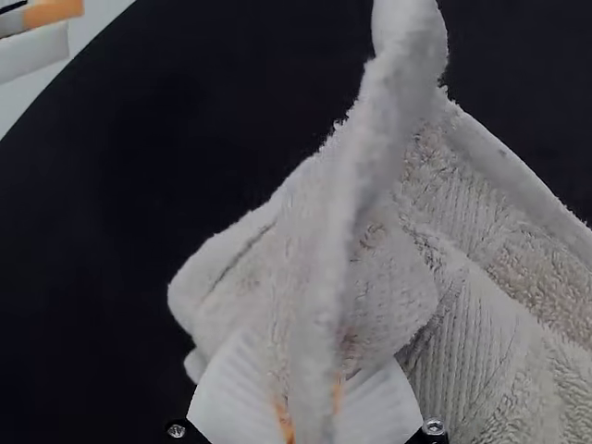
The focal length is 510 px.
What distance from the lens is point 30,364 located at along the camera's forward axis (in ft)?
0.756

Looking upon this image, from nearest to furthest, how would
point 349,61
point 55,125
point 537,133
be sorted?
point 537,133 < point 349,61 < point 55,125

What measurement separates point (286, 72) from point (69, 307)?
16.5 centimetres

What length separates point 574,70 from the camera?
18.8 centimetres

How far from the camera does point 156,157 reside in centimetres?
25.7

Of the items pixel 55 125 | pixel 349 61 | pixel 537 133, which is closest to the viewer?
pixel 537 133

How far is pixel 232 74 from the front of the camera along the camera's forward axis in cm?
26.3

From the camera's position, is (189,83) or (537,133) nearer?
(537,133)

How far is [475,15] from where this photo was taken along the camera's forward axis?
223 mm

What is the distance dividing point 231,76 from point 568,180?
0.592 ft

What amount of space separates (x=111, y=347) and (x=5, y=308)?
0.344 feet

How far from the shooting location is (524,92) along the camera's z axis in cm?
19.3

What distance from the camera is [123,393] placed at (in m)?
0.200

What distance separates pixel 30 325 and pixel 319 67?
21.0 centimetres

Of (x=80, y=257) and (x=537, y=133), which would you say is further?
(x=80, y=257)

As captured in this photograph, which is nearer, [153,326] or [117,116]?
[153,326]

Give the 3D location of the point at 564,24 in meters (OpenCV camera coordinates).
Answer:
(0.130, -0.104, 0.200)

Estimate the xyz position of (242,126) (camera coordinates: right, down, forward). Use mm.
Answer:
(-29, -52, 241)

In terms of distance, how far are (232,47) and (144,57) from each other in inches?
2.95

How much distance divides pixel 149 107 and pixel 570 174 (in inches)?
8.98

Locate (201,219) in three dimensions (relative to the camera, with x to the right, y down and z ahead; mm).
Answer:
(-46, -6, 226)

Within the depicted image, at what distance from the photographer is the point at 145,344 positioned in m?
0.207

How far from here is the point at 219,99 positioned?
0.258 meters
